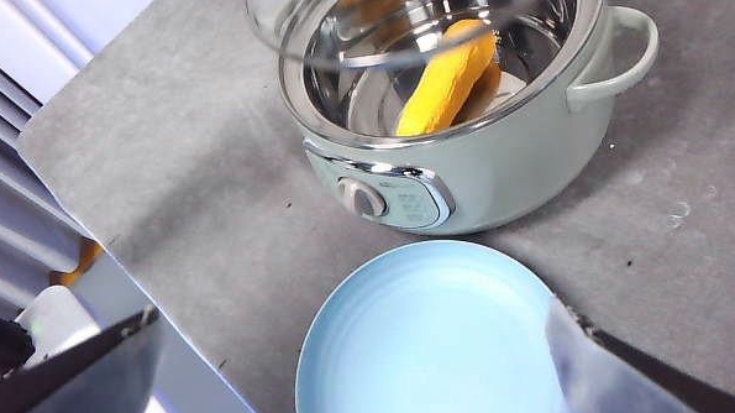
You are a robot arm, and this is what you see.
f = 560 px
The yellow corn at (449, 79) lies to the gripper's right.
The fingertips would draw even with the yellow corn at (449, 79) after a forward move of 32.0 centimeters.
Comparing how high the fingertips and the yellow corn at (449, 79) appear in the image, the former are lower.
